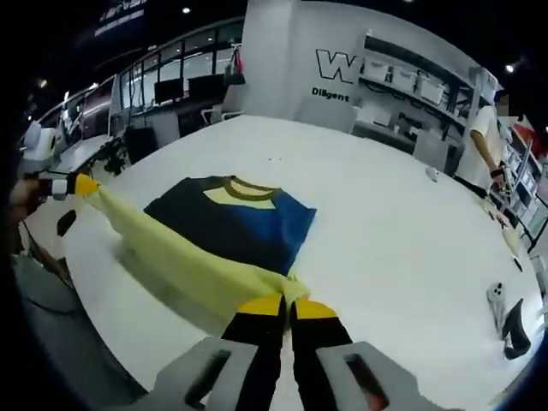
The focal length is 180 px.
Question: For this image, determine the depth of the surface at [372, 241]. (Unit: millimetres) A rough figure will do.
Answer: 313mm

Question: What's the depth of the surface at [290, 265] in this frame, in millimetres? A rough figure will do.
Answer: 245mm

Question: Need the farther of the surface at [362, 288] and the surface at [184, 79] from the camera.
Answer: the surface at [184, 79]

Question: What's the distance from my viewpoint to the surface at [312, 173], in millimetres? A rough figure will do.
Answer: 490mm

